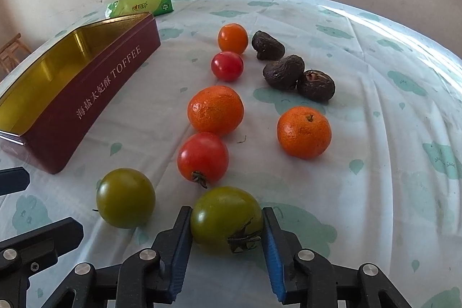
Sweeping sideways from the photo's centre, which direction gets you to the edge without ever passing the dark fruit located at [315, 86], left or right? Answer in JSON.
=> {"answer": "left"}
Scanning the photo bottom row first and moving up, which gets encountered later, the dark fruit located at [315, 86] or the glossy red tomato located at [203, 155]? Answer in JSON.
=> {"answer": "the dark fruit"}
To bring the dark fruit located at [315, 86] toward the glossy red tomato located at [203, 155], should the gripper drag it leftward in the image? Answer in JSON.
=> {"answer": "yes"}
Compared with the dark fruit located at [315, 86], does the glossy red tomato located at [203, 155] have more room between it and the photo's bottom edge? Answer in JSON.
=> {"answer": "no"}
